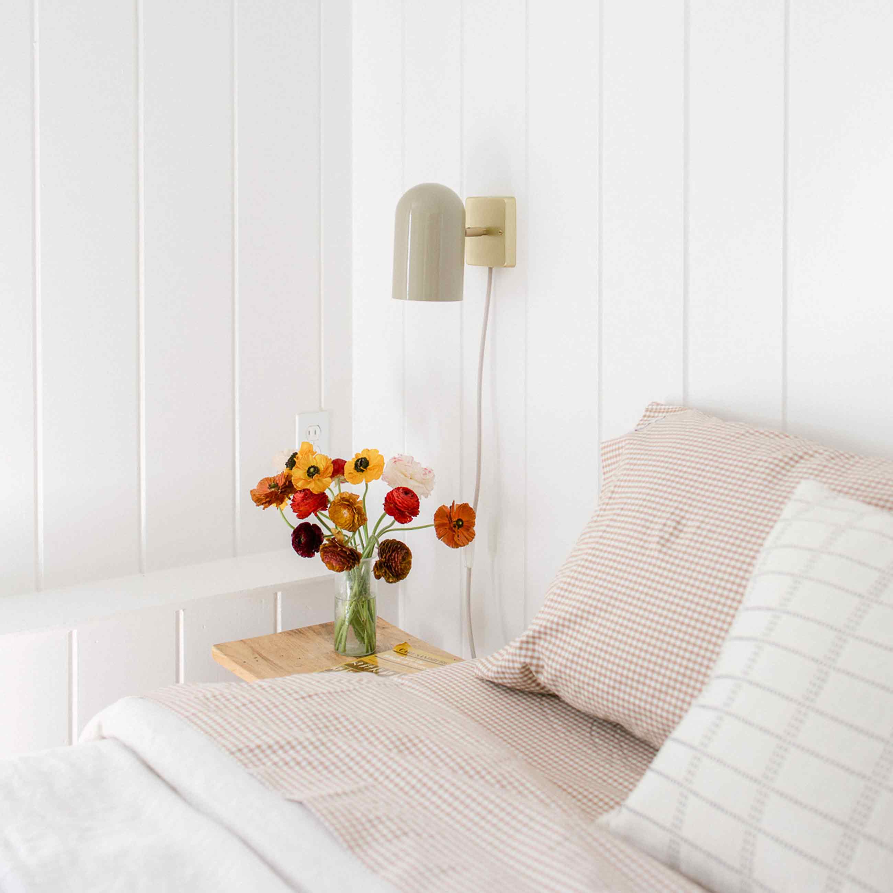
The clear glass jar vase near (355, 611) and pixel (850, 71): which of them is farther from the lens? clear glass jar vase near (355, 611)
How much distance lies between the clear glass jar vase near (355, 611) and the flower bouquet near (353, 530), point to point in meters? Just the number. 0.13
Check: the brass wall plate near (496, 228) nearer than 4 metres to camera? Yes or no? yes
